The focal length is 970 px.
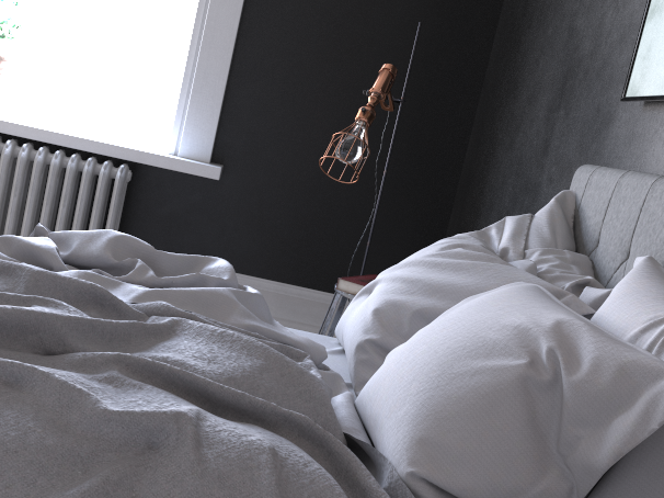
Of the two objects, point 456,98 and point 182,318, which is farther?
point 456,98

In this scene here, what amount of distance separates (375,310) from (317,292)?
2.99 metres

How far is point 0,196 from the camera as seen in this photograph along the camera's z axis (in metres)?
5.00

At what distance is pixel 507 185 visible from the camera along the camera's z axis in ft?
14.8

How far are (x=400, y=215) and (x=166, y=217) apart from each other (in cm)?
133

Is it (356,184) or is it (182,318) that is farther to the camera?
(356,184)

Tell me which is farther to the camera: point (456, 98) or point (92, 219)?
point (456, 98)

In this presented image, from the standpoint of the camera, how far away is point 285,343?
7.97ft

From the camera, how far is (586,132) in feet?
11.9

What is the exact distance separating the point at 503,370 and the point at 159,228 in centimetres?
393

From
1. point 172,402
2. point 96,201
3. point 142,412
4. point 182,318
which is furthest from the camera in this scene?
point 96,201

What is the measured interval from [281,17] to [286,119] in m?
0.56

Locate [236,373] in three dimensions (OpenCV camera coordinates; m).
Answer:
(-0.20, 0.25, 1.97)

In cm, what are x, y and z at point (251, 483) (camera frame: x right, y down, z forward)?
(-13, 37, 155)

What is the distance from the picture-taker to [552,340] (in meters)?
1.75

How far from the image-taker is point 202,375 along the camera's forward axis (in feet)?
6.33

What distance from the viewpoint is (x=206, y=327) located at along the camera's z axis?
216cm

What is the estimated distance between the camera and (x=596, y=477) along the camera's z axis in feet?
5.40

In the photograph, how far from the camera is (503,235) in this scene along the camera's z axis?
9.64 ft

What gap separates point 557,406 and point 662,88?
4.96 feet

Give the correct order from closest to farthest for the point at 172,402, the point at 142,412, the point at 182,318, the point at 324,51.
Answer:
the point at 142,412 → the point at 172,402 → the point at 182,318 → the point at 324,51

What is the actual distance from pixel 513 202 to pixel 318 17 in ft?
5.59

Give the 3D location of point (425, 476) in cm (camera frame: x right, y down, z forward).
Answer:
(16, 39, 170)
